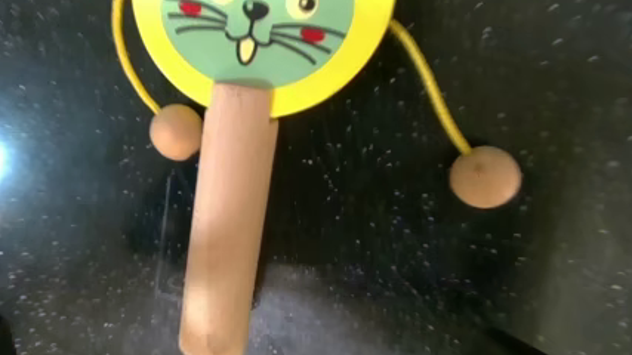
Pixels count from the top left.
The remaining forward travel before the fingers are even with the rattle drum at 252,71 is 1.0 cm.
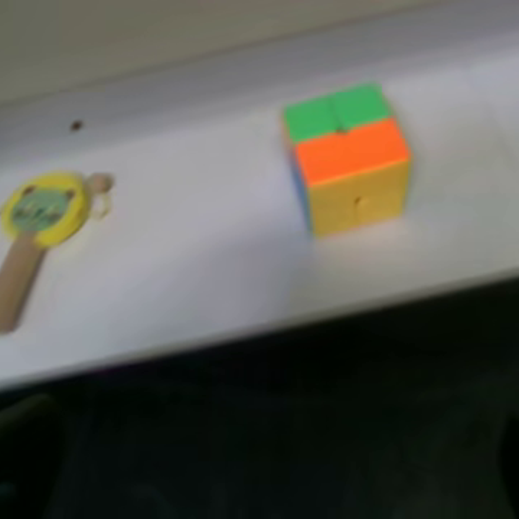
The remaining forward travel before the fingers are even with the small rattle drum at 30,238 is 16.7 cm.
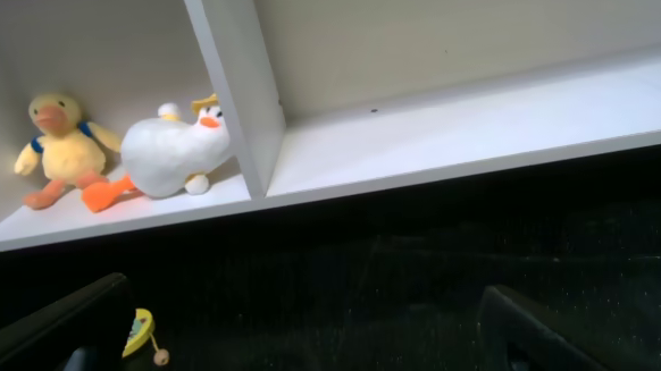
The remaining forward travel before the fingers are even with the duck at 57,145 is 30.2 cm.
